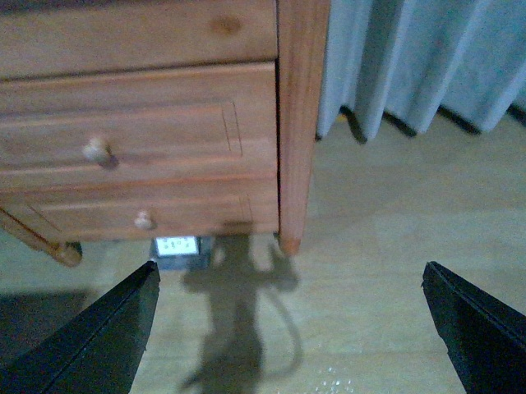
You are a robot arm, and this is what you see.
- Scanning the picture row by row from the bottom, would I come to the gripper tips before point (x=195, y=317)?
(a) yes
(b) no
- (b) no
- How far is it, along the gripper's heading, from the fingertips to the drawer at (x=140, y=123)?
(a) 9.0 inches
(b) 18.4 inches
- (a) 9.0 inches
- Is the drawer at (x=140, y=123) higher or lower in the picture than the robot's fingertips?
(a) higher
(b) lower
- (a) higher
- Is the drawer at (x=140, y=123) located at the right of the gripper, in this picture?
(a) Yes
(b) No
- (b) No
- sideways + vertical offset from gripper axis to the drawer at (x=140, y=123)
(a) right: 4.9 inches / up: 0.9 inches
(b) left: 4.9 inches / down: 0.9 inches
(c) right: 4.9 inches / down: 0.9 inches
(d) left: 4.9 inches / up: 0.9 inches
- (b) left: 4.9 inches / down: 0.9 inches
